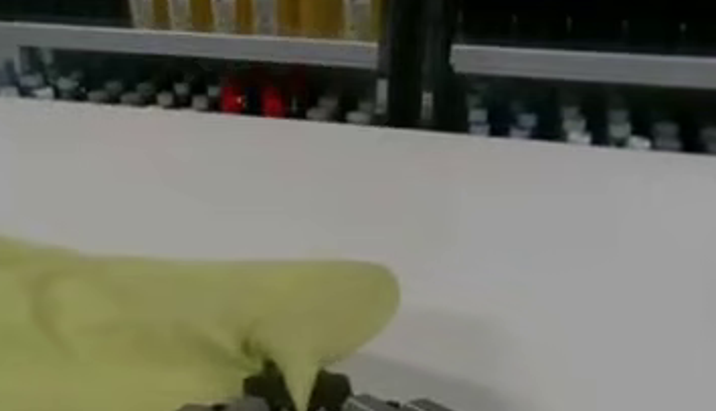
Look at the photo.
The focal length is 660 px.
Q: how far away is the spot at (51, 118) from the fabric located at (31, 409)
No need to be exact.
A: 0.37m
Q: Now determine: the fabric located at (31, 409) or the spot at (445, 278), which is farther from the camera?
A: the spot at (445, 278)
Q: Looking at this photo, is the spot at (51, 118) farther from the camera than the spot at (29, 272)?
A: yes
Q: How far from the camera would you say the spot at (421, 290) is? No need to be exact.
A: 0.35m
